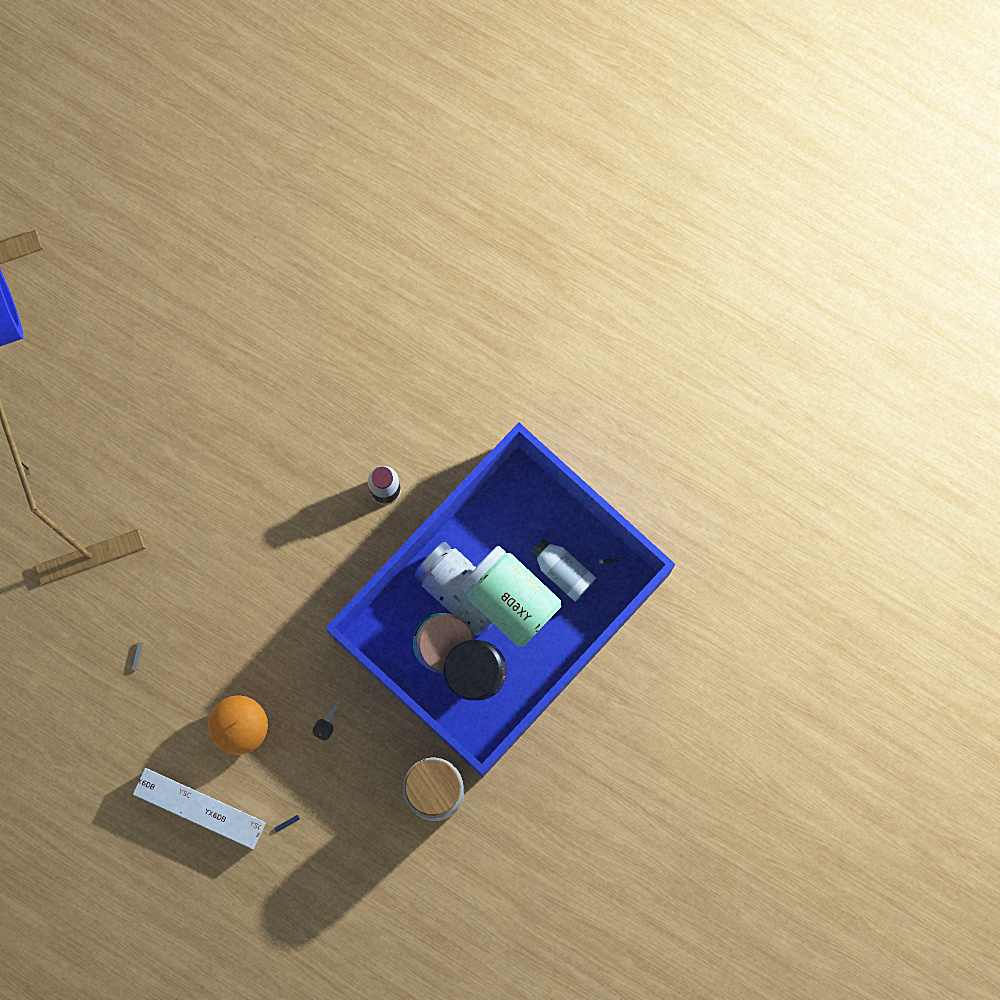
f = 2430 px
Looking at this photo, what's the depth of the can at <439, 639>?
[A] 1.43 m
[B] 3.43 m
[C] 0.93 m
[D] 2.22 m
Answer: B
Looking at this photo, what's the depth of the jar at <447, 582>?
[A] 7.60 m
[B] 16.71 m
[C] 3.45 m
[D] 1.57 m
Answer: C
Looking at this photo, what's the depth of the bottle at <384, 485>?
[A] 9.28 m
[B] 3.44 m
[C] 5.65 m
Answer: B
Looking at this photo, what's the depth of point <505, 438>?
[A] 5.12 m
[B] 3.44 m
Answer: B
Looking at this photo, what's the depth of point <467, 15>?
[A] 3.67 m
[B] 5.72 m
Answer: A
